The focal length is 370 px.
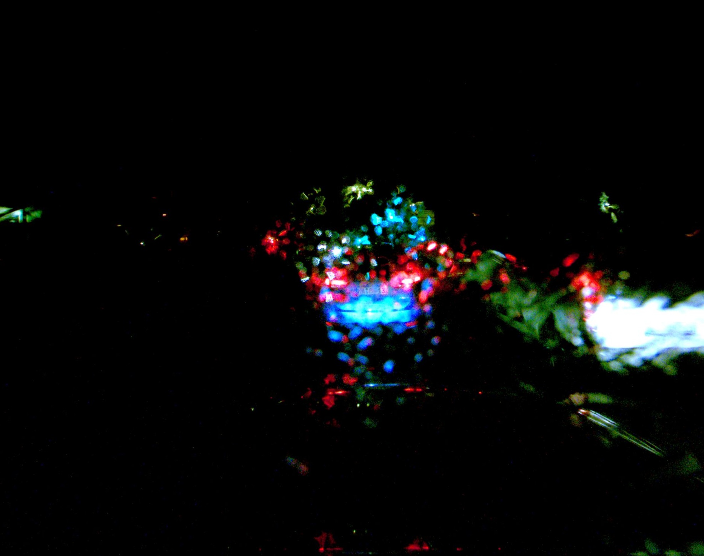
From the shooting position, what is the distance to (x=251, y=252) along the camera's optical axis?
31050 mm

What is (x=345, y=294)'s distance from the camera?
18.0 feet

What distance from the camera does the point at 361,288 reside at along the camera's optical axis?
17.8ft

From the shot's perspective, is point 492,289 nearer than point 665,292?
No

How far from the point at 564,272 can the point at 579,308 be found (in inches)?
17.5

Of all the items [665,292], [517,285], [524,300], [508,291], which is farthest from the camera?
[508,291]

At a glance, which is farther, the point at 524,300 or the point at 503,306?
the point at 503,306

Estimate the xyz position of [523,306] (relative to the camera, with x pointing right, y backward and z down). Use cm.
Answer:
(244, -503, 41)

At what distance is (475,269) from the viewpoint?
14763mm

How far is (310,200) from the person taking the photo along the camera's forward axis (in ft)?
45.8

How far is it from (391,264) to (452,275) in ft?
33.5

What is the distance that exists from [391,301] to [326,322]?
38.5 inches

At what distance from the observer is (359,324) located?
17.7 feet

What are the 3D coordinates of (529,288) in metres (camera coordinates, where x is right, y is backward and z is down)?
(2.39, -4.76, 0.15)

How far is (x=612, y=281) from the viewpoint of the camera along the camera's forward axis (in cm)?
339

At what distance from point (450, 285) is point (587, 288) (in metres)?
11.5

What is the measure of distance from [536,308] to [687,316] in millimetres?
1576

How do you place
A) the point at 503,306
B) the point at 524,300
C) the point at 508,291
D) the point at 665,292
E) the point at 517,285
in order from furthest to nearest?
the point at 503,306, the point at 508,291, the point at 517,285, the point at 524,300, the point at 665,292

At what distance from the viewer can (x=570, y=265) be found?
368cm

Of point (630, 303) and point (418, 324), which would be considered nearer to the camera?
point (630, 303)

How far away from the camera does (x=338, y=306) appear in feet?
18.1

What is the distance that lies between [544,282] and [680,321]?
129cm

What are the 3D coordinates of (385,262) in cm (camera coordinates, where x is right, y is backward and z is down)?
(50, -536, -23)
